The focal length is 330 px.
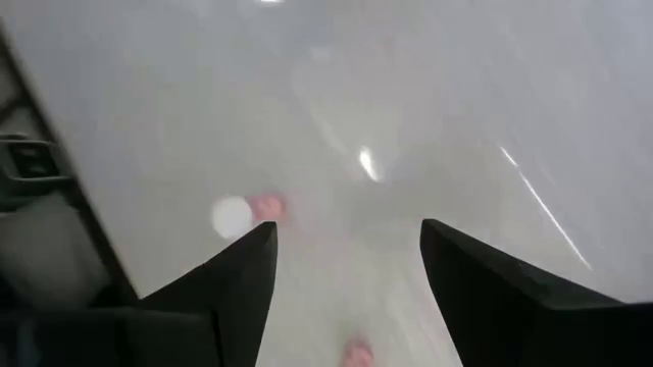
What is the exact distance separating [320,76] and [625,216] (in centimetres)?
21.8

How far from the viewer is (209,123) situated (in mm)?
287

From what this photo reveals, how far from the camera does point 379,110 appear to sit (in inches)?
9.46

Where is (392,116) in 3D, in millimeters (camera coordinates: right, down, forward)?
(47, -48, 237)

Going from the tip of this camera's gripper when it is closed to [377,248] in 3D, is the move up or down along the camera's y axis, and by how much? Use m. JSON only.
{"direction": "down", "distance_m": 0.029}

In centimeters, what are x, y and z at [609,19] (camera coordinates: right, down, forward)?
(16.9, -9.8, 19.5)

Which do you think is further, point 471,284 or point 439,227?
point 439,227

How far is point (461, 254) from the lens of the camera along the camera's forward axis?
0.262 feet

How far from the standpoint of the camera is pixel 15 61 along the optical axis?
0.366 metres

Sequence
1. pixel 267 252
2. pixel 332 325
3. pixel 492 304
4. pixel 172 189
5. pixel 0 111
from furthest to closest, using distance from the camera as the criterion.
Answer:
pixel 0 111 → pixel 172 189 → pixel 332 325 → pixel 267 252 → pixel 492 304

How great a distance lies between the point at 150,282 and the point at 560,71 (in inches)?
14.65

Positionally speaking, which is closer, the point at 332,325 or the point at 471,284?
the point at 471,284

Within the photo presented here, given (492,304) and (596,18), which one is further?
(596,18)

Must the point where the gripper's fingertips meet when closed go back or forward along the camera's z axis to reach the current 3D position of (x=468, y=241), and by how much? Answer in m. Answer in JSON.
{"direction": "back", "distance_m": 0.023}

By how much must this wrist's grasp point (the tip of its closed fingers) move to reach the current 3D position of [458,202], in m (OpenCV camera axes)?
(0.080, -0.006, 0.116)

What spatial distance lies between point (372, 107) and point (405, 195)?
0.068m

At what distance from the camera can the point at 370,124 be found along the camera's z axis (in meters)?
0.243

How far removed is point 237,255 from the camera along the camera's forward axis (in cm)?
8.0

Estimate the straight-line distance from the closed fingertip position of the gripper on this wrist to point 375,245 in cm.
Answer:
14.1

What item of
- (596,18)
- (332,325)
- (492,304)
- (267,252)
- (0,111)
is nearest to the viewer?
(492,304)

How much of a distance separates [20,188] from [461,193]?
1.247 feet

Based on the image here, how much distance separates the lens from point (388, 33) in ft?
0.775

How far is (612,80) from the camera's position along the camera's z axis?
196 millimetres

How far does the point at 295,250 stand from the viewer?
10.45 inches

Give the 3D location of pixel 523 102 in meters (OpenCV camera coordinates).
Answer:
(0.127, -0.052, 0.211)

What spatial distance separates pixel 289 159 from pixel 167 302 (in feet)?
0.684

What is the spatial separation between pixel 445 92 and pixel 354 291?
0.520 feet
